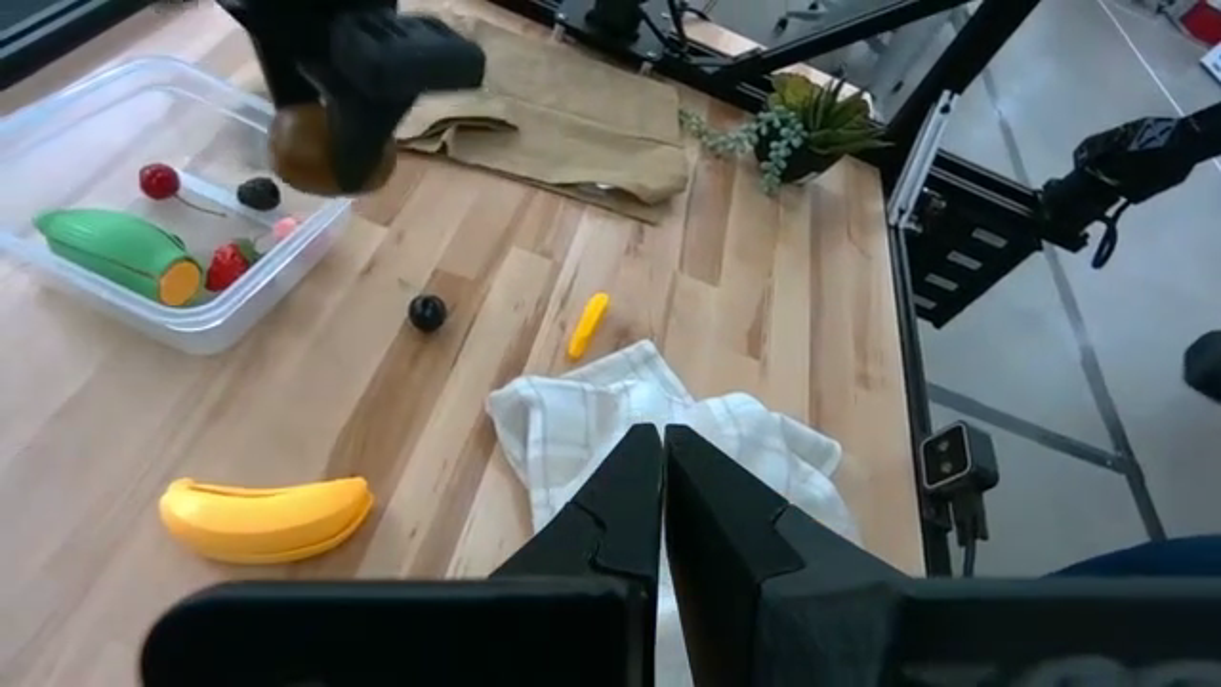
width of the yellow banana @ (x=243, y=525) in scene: 3.5 centimetres
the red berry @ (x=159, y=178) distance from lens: 40.8 centimetres
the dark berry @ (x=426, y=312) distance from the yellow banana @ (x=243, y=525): 16.8 centimetres
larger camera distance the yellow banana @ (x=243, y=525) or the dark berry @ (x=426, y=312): the dark berry
